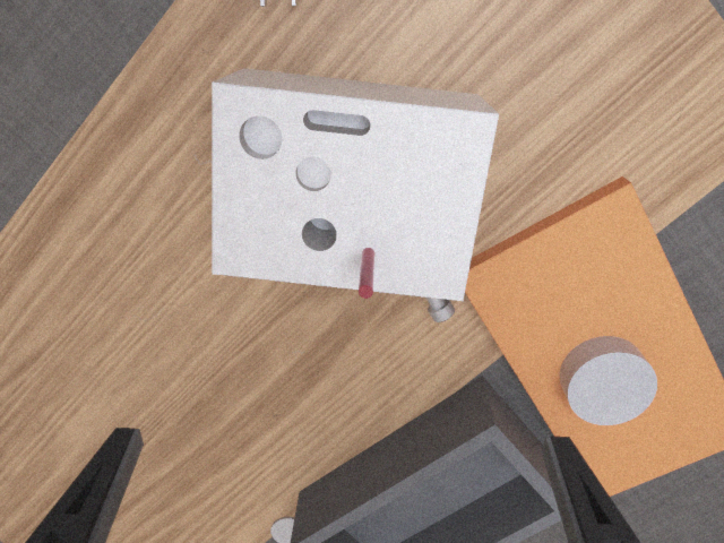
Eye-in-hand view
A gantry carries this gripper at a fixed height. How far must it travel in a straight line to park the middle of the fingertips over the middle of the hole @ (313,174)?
0.038 metres.

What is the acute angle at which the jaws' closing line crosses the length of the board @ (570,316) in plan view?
57°.

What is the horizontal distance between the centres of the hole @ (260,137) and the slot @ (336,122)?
0.029 metres.

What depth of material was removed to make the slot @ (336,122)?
0.014 metres.

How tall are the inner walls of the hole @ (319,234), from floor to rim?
0.026 metres.

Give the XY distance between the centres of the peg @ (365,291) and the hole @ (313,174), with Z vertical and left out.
0.039 metres.

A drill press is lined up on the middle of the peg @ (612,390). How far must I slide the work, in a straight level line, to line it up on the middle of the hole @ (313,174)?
0.181 metres.

